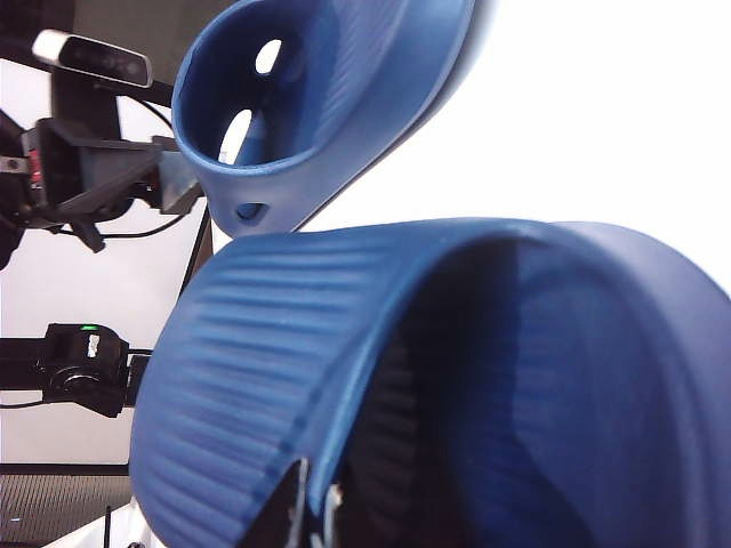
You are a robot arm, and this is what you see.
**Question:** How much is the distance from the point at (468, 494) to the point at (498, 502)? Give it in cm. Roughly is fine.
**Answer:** roughly 1cm

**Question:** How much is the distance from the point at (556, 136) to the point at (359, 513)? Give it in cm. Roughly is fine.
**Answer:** roughly 11cm

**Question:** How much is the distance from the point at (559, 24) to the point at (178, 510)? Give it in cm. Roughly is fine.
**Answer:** roughly 16cm

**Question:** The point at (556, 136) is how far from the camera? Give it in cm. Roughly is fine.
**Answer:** roughly 14cm

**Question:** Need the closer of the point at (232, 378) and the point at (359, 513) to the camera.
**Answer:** the point at (359, 513)

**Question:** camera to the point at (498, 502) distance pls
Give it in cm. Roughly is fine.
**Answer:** roughly 14cm

